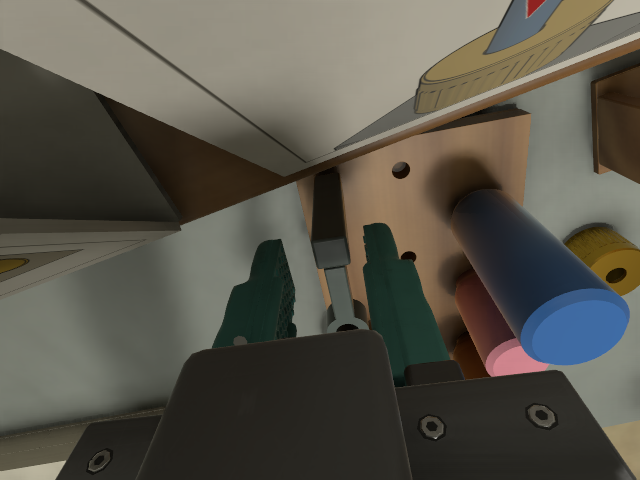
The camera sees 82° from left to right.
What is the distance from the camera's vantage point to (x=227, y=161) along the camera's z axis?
0.388 feet

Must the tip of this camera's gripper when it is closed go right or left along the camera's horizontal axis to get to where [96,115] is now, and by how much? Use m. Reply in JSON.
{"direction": "left", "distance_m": 0.069}

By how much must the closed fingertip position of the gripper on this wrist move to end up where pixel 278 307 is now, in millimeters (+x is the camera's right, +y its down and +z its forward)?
(-16, 13, -40)

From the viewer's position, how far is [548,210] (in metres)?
0.257

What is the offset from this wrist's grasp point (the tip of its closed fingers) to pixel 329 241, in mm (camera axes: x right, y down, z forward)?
(1, -8, 2)

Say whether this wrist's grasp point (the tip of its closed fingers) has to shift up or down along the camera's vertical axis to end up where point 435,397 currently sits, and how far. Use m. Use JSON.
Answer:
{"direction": "down", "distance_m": 0.020}

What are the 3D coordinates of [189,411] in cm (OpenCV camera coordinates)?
(-1.7, 2.2, 4.8)

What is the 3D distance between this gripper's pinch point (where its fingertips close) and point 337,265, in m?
0.011

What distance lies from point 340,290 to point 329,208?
1.62 inches

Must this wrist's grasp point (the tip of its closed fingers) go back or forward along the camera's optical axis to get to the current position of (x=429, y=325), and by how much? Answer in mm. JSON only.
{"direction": "back", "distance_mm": 63}

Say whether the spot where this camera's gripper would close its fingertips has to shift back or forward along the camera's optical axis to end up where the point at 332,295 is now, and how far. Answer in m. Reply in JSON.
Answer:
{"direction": "forward", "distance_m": 0.019}

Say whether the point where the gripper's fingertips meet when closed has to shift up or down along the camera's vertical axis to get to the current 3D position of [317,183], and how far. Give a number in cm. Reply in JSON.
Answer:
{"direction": "up", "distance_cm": 4.1}

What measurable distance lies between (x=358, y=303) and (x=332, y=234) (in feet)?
0.167

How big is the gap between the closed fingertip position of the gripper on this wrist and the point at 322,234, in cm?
1.2

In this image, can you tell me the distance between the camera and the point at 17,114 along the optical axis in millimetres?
109

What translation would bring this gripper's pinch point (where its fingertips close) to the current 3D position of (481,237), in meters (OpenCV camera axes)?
(0.079, -0.010, 0.029)

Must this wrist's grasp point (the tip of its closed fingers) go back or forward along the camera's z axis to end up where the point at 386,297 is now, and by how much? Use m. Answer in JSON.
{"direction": "back", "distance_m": 0.050}

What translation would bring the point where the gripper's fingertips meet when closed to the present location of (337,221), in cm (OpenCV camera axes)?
(0.5, -1.7, 1.3)

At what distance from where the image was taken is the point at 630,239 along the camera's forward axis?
268 millimetres
